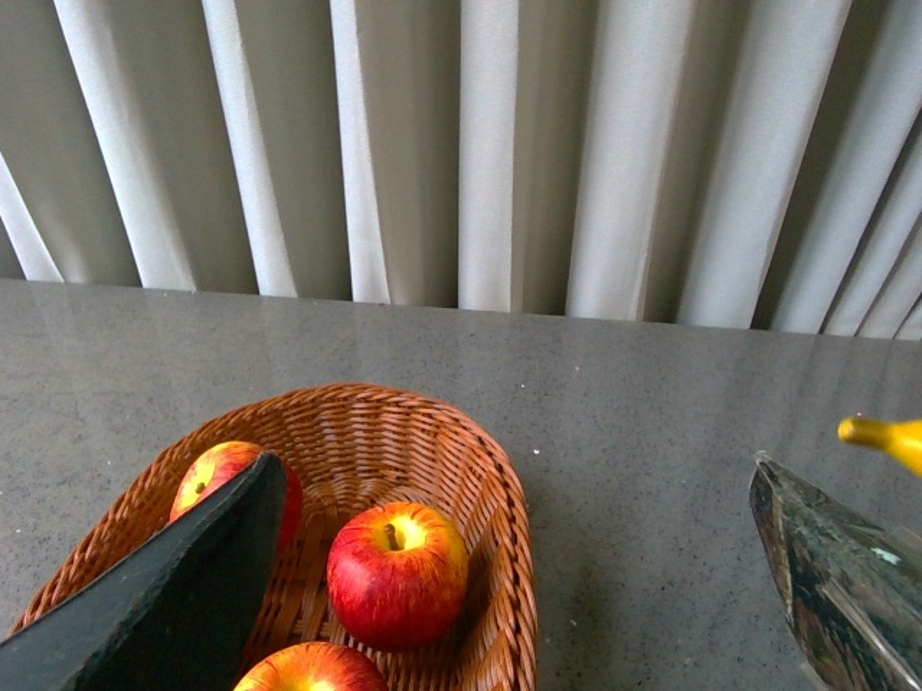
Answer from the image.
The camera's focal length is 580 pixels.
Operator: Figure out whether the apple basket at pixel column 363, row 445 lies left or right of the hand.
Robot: Confirmed: left.
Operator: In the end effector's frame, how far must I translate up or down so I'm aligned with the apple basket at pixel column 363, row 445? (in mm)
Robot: Move the gripper 207 millimeters down.
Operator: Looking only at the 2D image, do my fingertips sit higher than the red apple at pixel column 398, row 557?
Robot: Yes.
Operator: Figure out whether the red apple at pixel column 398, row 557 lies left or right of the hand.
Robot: Confirmed: left.
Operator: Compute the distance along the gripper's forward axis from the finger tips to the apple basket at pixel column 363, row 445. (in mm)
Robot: 261 millimeters.
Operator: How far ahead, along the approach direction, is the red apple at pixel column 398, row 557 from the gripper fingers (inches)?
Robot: Approx. 4.5 inches.
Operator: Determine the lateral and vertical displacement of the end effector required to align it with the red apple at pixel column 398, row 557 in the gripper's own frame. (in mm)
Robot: The gripper should go 39 millimeters left and 157 millimeters down.
